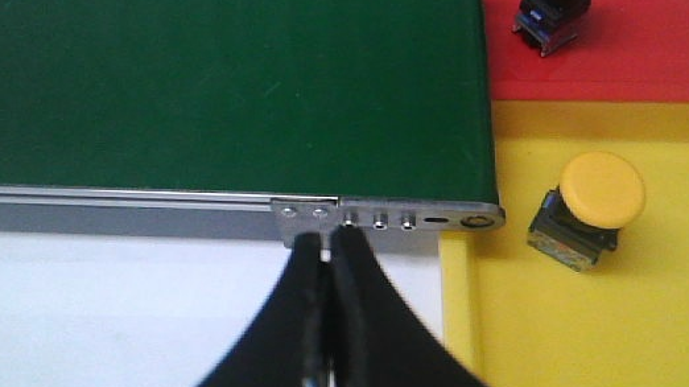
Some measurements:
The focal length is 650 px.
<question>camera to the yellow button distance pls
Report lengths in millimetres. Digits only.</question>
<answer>303</answer>
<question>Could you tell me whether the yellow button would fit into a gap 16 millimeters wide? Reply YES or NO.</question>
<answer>NO</answer>
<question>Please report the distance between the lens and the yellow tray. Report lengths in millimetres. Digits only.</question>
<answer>338</answer>
